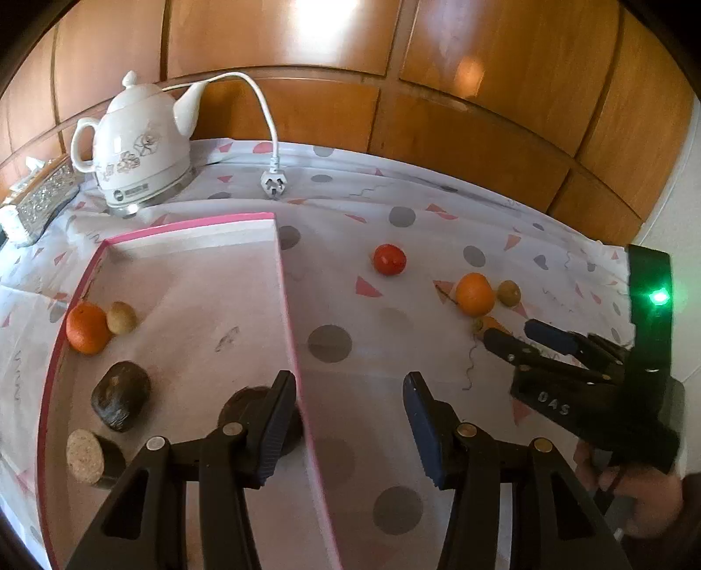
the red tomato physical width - 0.03 m.
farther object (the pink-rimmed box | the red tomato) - The red tomato.
